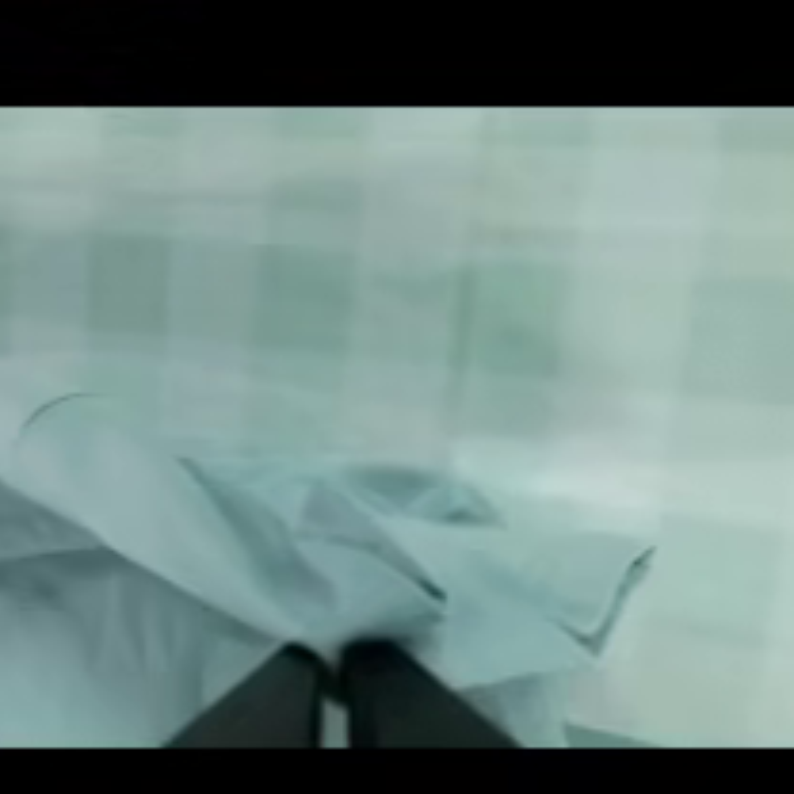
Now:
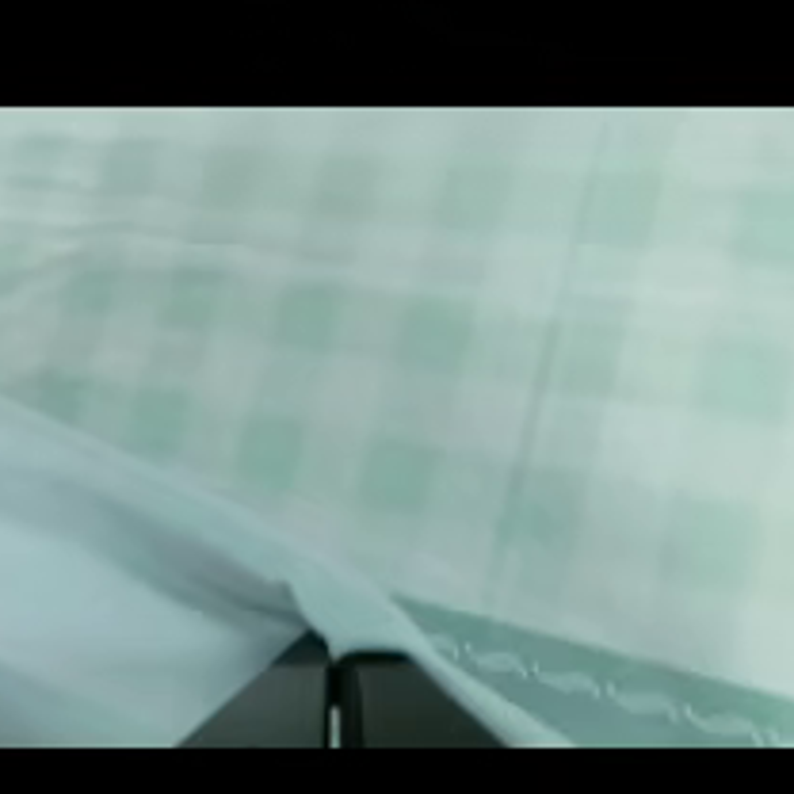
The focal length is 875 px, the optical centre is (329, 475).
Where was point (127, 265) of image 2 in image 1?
out of view
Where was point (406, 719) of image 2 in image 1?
on the gripper
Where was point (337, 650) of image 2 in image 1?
on the gripper
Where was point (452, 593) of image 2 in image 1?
hidden
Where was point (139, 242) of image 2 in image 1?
out of view
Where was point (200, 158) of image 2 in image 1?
out of view
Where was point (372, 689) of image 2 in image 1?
on the gripper
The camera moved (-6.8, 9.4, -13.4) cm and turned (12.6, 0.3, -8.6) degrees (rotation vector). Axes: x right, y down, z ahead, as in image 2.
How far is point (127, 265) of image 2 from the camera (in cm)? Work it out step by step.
Match in image 1: out of view, so can't triangulate
Estimated depth ≈ 56.0 cm
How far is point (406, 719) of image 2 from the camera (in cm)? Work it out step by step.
Match in image 1: it moves with the camera, so can't triangulate
Estimated depth ≈ 14.1 cm
